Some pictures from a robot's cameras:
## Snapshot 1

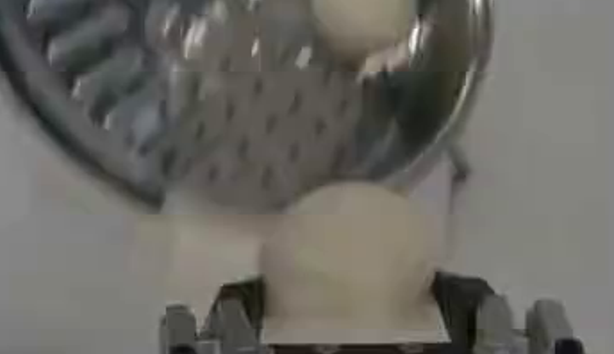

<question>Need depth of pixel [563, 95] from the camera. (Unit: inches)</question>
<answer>roughly 21.2 inches</answer>
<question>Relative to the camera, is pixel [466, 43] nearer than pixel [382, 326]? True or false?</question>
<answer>false</answer>
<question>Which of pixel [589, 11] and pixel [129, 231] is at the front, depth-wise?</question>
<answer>pixel [129, 231]</answer>
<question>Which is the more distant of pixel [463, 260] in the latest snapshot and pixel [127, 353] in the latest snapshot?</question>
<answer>pixel [463, 260] in the latest snapshot</answer>
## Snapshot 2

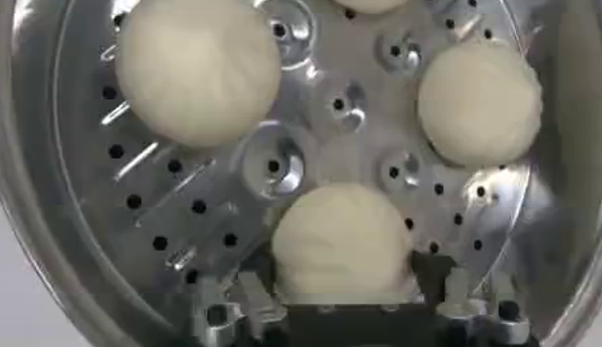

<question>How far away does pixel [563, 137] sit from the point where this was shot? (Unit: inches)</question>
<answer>roughly 9.7 inches</answer>
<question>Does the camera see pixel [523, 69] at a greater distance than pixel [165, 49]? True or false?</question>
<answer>true</answer>
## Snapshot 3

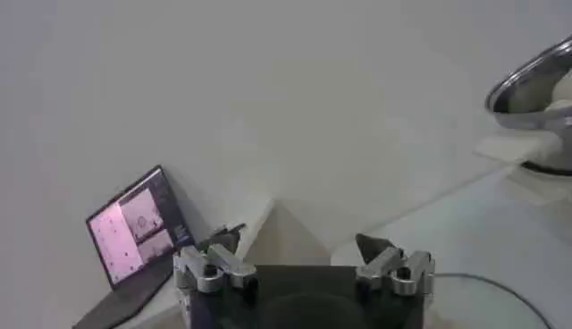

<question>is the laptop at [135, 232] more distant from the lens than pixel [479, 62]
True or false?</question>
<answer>true</answer>
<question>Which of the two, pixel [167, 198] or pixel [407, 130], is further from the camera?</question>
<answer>pixel [167, 198]</answer>
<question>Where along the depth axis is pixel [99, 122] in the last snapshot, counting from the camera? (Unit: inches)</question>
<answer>roughly 33.1 inches</answer>
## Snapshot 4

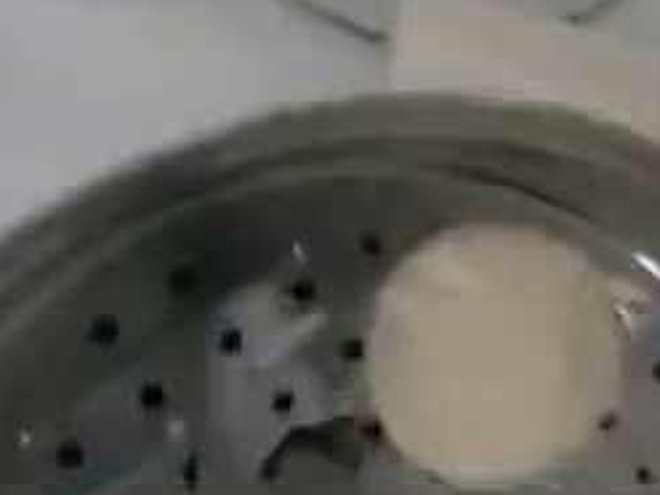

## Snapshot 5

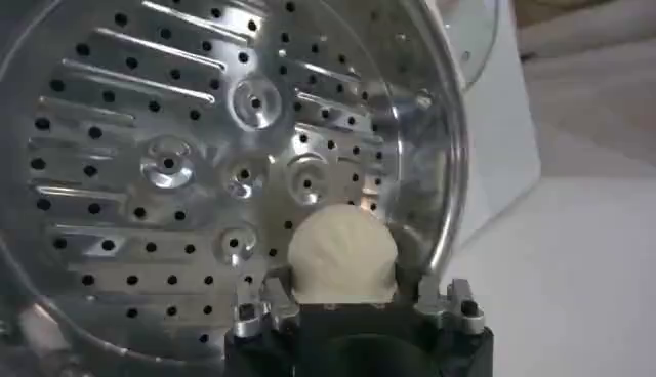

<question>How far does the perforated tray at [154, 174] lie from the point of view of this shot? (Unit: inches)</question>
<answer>roughly 8.5 inches</answer>
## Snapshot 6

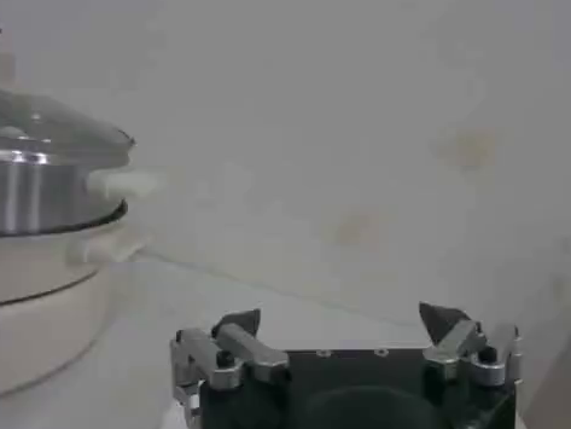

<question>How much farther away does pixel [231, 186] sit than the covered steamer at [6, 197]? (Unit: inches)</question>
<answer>roughly 15.0 inches</answer>
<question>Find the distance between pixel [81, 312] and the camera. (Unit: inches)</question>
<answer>roughly 15.3 inches</answer>
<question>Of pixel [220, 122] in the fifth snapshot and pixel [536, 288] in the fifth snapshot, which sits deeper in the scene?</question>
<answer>pixel [536, 288] in the fifth snapshot</answer>
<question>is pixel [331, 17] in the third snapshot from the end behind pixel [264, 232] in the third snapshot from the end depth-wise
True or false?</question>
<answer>true</answer>
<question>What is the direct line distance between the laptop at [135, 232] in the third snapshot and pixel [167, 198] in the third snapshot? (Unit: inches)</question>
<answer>roughly 6.5 inches</answer>
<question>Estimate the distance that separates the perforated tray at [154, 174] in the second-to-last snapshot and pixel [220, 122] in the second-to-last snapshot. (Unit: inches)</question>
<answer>roughly 2.2 inches</answer>
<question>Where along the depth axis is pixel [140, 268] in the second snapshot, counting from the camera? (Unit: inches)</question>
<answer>roughly 8.3 inches</answer>
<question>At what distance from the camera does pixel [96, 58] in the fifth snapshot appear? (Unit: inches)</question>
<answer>roughly 7.7 inches</answer>
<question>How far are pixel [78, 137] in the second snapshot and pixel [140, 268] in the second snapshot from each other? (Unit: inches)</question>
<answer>roughly 2.6 inches</answer>
